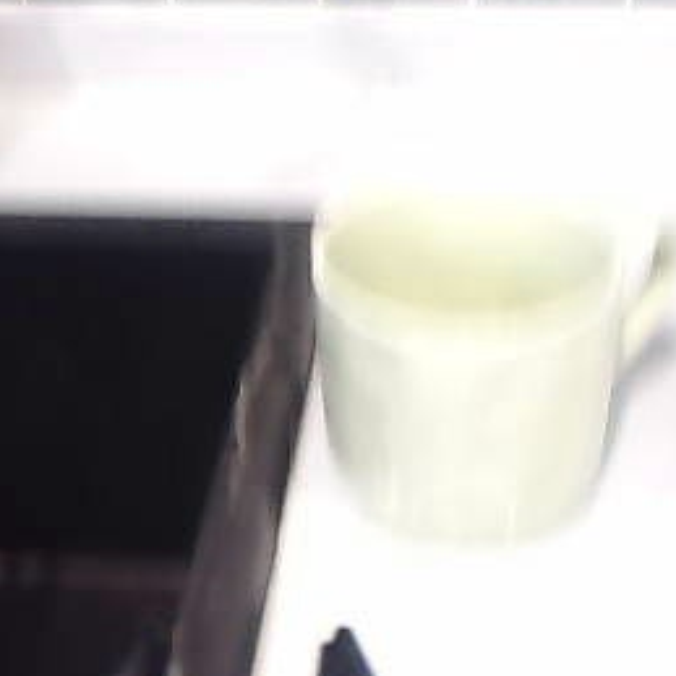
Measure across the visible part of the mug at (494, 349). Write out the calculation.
Actual size ≈ 11.0 cm
Edges: (494, 178), (494, 541)
Size in pixels = 541 − 178 = 363 px
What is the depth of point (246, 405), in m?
0.407
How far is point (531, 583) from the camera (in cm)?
34.5
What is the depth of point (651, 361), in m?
0.429
